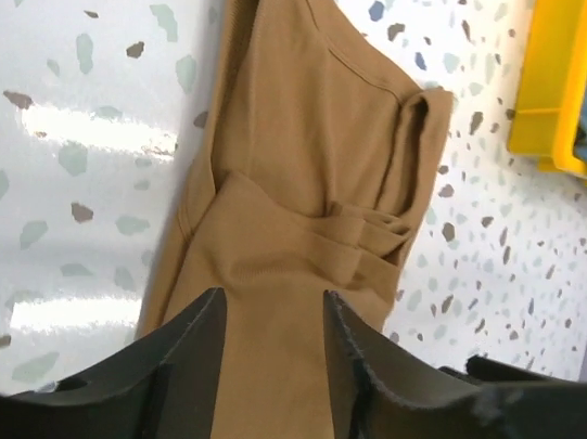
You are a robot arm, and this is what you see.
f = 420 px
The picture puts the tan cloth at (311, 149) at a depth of 0.272 meters.
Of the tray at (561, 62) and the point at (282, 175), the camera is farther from the tray at (561, 62).
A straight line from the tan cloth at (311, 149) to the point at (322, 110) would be 0.026 meters long.
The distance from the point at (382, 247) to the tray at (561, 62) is 0.249 meters.
